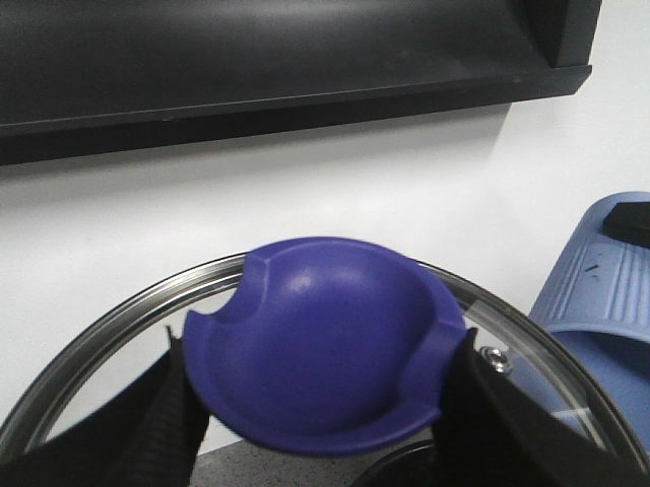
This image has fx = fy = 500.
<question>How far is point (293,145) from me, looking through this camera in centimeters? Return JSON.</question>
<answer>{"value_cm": 39.4}</answer>
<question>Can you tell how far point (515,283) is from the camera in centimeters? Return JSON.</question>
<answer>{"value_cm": 55.7}</answer>
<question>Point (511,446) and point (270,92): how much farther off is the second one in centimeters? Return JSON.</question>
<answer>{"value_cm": 22.3}</answer>
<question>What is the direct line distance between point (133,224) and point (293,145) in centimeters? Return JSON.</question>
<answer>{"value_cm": 13.3}</answer>
